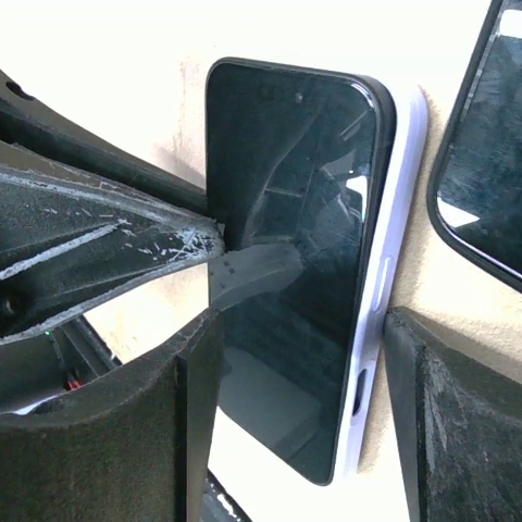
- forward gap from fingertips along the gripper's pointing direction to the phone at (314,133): 0.028 m.
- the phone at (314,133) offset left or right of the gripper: Right by 0.003 m.
